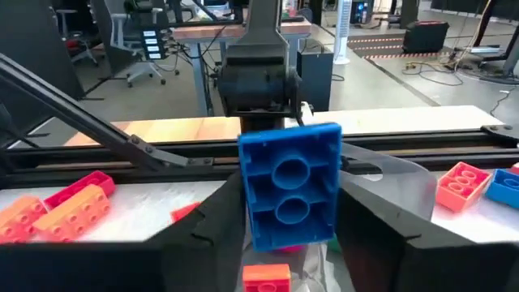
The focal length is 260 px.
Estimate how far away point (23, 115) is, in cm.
211.5
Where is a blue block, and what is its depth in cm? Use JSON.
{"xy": [291, 195], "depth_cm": 9.1}
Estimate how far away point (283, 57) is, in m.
0.270
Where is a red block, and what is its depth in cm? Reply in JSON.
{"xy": [268, 278], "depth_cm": 17.4}
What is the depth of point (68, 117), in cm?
28.8
